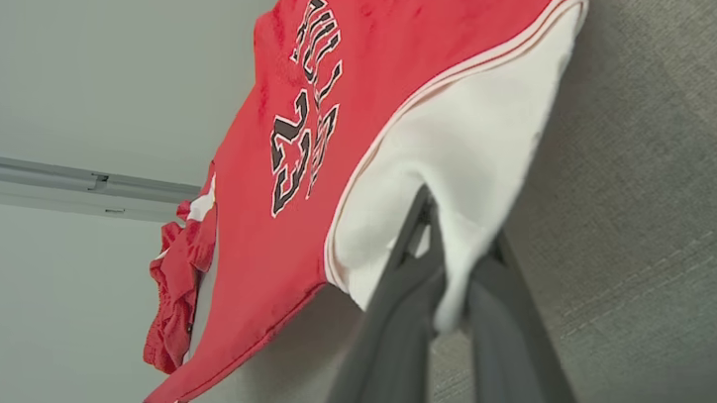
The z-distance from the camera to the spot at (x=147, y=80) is 104 cm.
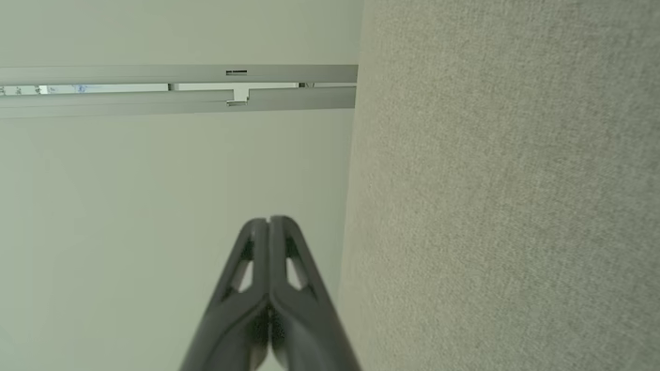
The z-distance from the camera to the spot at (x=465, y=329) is 27 cm.
